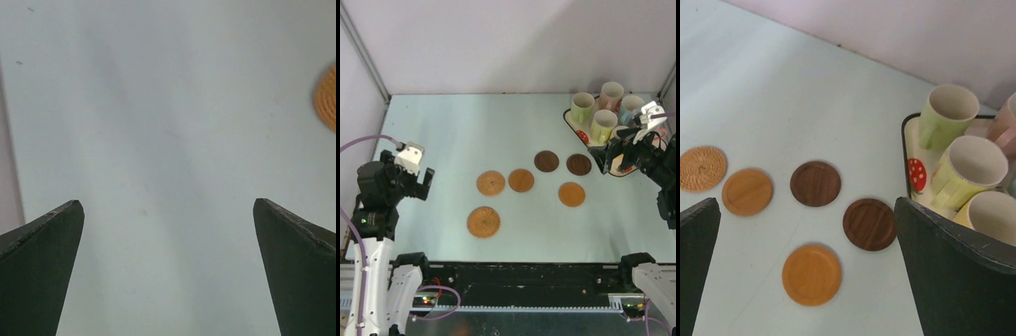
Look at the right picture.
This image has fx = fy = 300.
From this vantage point, how far off is the tray at <916, 148> (metres)? Round it. Number only. Answer: 0.59
What's the depth to the spot at pixel <881, 43> (metres)? Round it. Number only. Answer: 0.68
Of the spot at pixel <938, 105> and the spot at pixel <763, 254>, which one is farther from the camera? Answer: spot at pixel <938, 105>
Tell me the distance between the camera and the spot at pixel <833, 210>. I need it in metres. Round it. Number only. Answer: 0.51
